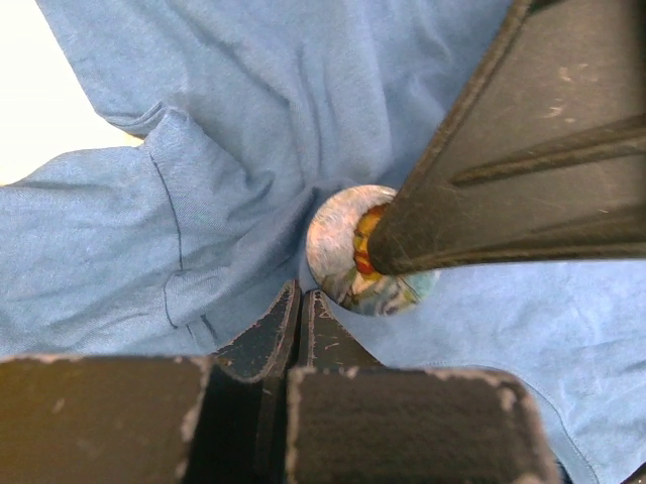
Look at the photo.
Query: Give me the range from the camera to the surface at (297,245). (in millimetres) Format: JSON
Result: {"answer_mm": 173}
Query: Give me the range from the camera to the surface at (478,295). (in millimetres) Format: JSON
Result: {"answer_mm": 216}
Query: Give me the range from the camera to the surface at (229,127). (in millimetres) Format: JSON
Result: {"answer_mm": 174}
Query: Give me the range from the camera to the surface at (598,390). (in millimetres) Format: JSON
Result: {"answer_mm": 241}
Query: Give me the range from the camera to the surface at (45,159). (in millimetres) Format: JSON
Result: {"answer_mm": 158}
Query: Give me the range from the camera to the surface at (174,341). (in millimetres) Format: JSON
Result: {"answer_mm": 172}
